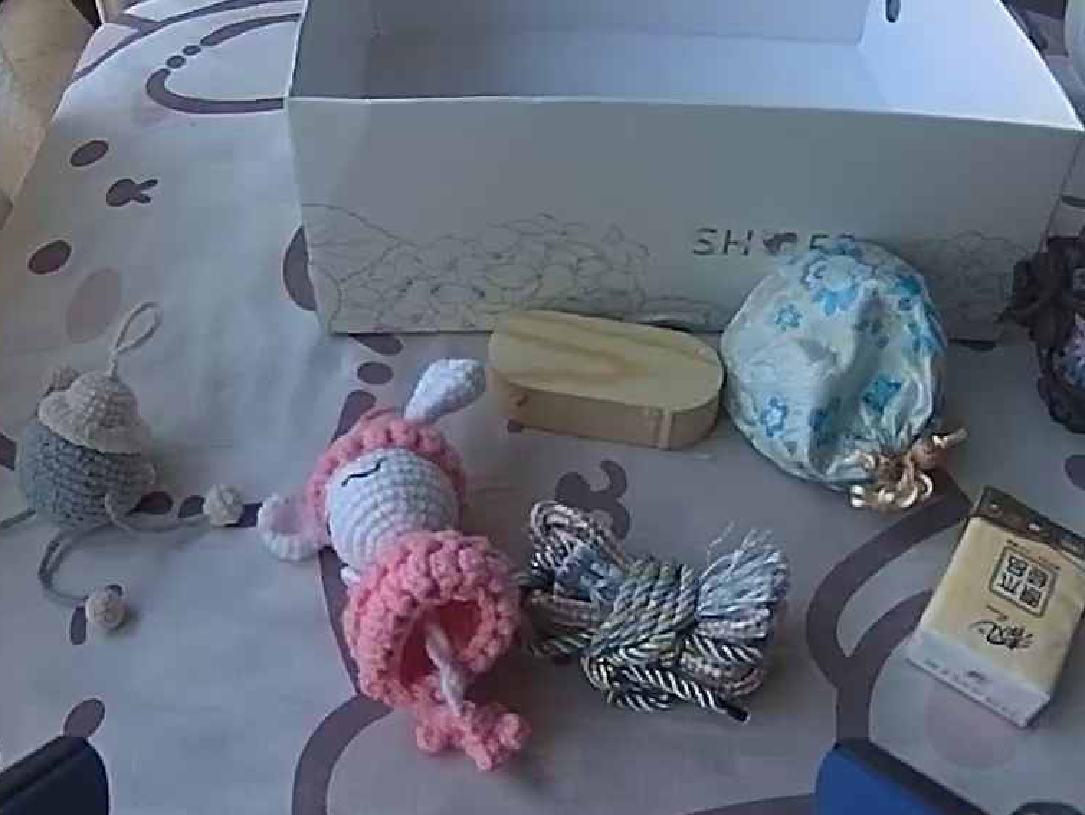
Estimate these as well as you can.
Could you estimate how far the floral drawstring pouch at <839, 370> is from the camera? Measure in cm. 37.5 centimetres
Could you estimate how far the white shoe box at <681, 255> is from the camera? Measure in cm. 40.3 centimetres
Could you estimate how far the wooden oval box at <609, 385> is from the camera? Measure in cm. 39.8 centimetres
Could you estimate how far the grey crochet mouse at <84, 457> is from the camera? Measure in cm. 37.1 centimetres
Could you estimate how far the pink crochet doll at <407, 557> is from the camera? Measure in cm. 31.1 centimetres
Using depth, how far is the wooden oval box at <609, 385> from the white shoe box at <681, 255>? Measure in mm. 60 millimetres
